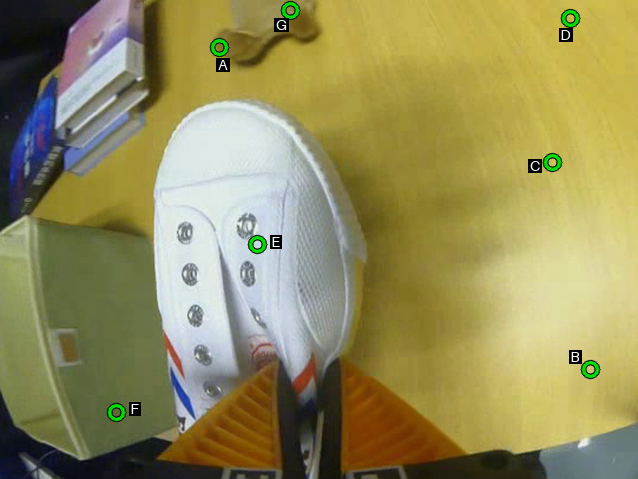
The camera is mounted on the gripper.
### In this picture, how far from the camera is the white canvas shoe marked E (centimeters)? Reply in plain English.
It's about 12.9 cm away.

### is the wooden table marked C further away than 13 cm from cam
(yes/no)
yes

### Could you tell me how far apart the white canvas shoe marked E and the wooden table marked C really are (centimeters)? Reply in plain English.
26.1 cm

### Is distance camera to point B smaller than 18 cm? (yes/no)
no

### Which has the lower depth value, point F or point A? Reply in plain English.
That's point F.

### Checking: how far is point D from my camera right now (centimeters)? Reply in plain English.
Point D sits about 25.2 cm away.

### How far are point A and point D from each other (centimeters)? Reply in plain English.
Roughly 37.8 cm.

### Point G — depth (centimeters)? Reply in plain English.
Around 33.8 cm.

